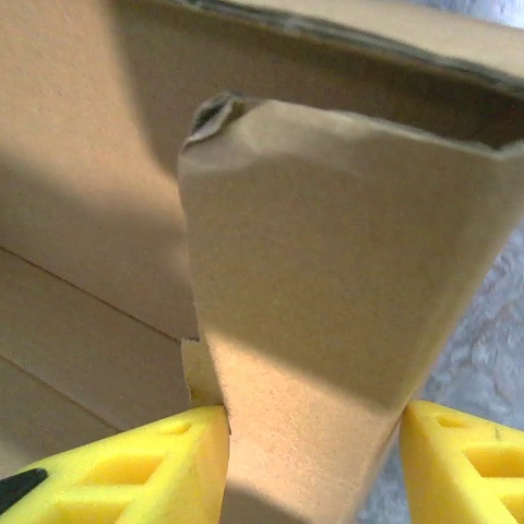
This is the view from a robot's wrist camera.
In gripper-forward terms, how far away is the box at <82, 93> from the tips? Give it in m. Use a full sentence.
The remaining forward travel before the fingers are even with the box at <82, 93> is 0.050m.
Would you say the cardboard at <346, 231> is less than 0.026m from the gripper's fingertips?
No.
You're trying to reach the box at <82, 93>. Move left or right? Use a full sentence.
The side of the gripper that the box at <82, 93> is on is the left.
